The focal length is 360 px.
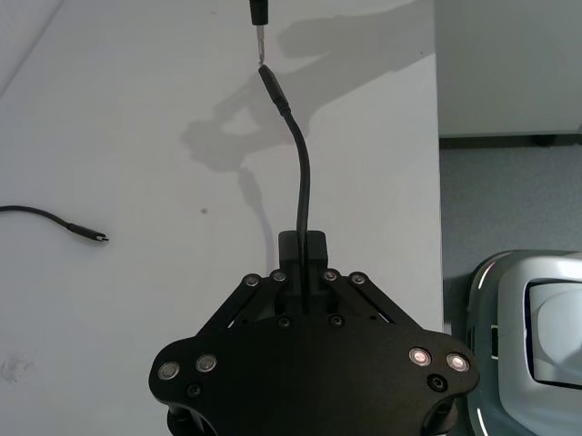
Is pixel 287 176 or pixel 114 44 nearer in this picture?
pixel 287 176

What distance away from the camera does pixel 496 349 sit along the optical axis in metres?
0.689

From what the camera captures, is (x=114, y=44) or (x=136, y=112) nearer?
(x=136, y=112)

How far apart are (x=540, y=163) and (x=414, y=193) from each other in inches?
35.71

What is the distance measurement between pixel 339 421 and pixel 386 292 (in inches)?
6.56

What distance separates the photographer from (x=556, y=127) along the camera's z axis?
2.658 feet

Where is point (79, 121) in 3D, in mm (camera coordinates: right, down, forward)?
(-232, -109, 391)

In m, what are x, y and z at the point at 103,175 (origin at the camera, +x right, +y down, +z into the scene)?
(-0.177, -0.042, 0.337)

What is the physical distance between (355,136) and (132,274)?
234mm

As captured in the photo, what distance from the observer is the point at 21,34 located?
0.459 meters

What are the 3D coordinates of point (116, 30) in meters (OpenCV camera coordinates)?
(-0.255, -0.279, 0.521)

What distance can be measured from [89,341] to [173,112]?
251 mm

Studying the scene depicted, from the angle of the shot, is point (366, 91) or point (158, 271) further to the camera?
point (366, 91)

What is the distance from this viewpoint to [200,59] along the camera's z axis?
454mm

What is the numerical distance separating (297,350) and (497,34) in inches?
28.70

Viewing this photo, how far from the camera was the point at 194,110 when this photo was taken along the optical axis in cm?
39.1

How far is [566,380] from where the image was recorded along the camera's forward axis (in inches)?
23.41

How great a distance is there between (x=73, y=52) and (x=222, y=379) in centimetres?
54.6

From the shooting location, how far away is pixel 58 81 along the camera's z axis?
0.444 metres

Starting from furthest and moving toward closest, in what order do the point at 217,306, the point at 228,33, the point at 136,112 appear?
1. the point at 228,33
2. the point at 136,112
3. the point at 217,306

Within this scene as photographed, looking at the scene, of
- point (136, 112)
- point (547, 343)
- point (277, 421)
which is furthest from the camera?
point (547, 343)

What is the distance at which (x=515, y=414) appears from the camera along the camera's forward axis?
0.623 meters

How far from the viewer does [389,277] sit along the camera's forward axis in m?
0.260
